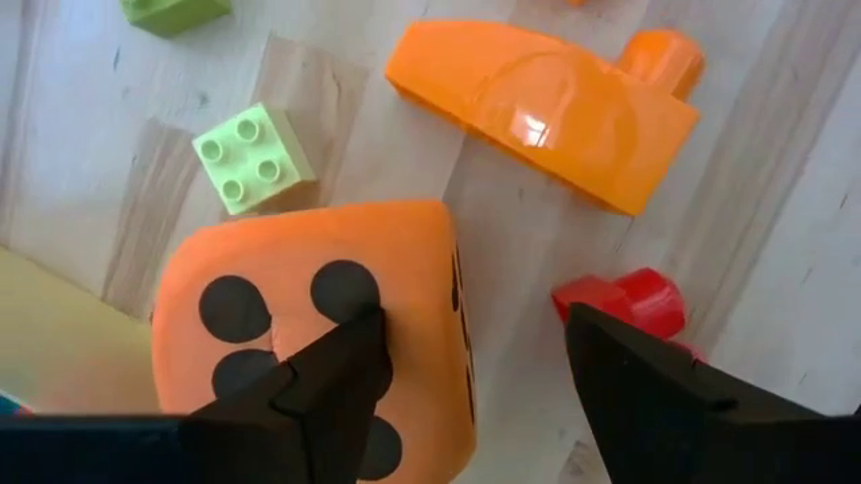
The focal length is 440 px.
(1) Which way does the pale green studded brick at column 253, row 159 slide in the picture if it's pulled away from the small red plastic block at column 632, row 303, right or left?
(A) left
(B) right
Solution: A
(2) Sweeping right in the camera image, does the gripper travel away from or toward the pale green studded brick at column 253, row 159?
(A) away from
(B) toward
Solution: A
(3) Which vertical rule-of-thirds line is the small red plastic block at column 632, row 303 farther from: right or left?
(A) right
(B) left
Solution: B
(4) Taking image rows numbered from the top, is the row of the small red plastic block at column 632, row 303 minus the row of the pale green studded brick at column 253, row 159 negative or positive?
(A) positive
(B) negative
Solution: A
